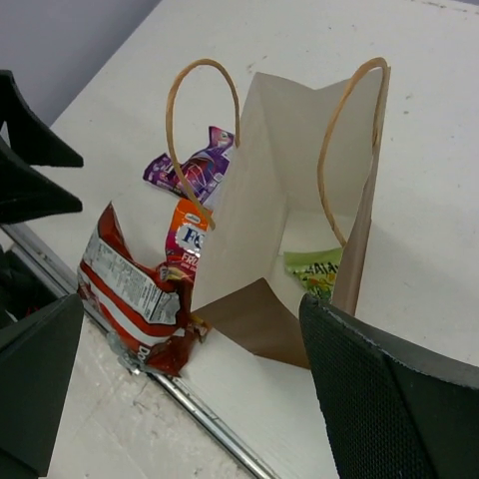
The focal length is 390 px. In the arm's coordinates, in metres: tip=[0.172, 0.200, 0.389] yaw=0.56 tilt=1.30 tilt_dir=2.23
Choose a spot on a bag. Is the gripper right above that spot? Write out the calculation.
Bag: at (297, 185)
Where the gripper would land: (295, 375)
Gap right in the picture ≈ 0.033 m
Gap up in the picture ≈ 0.212 m
Picture right, in the arm's axes = (cos(yaw), sin(yaw)) = (cos(0.56), sin(0.56)) = (0.847, 0.531)
Picture up, in the arm's axes = (-sin(yaw), cos(yaw)) = (-0.531, 0.847)
Move = gap right · picture right + gap up · picture up = 0.033 · (0.847, 0.531) + 0.212 · (-0.531, 0.847) = (-0.085, 0.197) m
New position = tip + move = (0.172, 0.200) + (-0.085, 0.197) = (0.087, 0.397) m
Distance to move = √((-0.085)² + 0.197²) = 0.215 m
Lined up (within 0.02 m)? 0.215 ≥ 0.02, so no
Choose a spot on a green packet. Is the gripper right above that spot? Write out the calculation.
Green packet: at (315, 269)
Where the gripper would land: (295, 375)
Gap right in the picture ≈ 0.040 m
Gap up in the picture ≈ 0.125 m
Picture right, in the arm's axes = (cos(yaw), sin(yaw)) = (cos(0.56), sin(0.56)) = (0.847, 0.531)
Picture up, in the arm's axes = (-sin(yaw), cos(yaw)) = (-0.531, 0.847)
Move = gap right · picture right + gap up · picture up = 0.040 · (0.847, 0.531) + 0.125 · (-0.531, 0.847) = (-0.032, 0.127) m
New position = tip + move = (0.172, 0.200) + (-0.032, 0.127) = (0.140, 0.327) m
Distance to move = √((-0.032)² + 0.127²) = 0.131 m
Lined up (within 0.02 m)? 0.131 ≥ 0.02, so no
